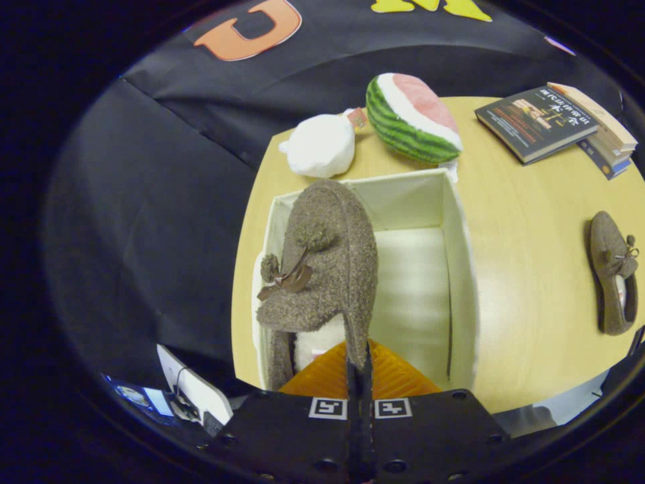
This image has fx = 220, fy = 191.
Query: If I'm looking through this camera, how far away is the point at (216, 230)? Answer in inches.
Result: approximately 33.3 in
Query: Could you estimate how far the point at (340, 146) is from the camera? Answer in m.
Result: approximately 0.369 m
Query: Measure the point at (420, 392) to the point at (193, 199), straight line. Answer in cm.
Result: approximately 90.8 cm
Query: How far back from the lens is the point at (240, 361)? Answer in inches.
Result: approximately 15.9 in
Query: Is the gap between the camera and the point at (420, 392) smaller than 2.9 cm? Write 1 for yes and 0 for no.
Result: 0
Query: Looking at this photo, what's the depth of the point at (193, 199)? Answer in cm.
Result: approximately 72.9 cm
